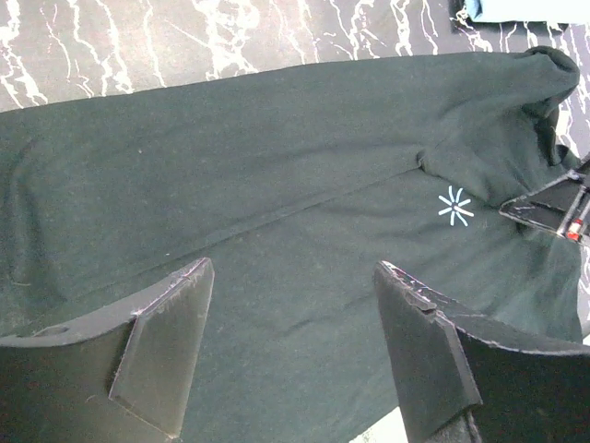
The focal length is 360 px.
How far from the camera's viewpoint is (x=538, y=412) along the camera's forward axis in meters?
0.055

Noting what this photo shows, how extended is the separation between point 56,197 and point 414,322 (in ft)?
0.920

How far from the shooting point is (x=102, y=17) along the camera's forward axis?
290mm

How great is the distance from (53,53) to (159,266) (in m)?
0.185

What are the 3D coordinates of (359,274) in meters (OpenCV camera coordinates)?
(0.067, 0.052, 0.379)

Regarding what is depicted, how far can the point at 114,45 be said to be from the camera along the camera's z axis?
29.3cm

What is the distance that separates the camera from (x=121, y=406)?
74 millimetres

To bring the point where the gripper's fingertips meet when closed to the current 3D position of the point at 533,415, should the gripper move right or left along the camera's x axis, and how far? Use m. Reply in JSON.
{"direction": "right", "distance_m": 0.039}

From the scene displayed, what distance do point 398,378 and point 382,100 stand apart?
342mm

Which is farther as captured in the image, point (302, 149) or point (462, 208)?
point (462, 208)

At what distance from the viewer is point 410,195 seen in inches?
16.12

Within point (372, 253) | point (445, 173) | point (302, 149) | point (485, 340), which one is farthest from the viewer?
point (445, 173)

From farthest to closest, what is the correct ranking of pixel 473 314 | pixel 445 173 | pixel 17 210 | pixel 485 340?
1. pixel 445 173
2. pixel 17 210
3. pixel 473 314
4. pixel 485 340

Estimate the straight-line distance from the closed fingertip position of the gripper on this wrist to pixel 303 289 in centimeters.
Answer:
20.8

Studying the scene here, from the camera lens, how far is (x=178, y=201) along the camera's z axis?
308mm

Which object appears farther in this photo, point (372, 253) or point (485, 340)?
point (372, 253)

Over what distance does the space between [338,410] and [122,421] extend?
0.333m

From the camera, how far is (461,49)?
45.2 cm

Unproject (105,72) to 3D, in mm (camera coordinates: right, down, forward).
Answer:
(-155, -124, 289)

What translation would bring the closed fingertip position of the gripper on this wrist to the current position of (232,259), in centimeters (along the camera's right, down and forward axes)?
(-5.6, 1.2, 17.6)

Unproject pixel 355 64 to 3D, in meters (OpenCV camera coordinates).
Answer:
(0.063, -0.173, 0.385)

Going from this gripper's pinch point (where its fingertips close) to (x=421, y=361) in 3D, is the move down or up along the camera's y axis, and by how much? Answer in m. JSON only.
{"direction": "down", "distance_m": 0.017}

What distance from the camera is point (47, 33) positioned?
0.274 meters

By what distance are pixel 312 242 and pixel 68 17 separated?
27.6cm

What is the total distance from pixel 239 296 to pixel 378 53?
303 millimetres

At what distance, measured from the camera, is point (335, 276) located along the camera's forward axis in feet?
1.204
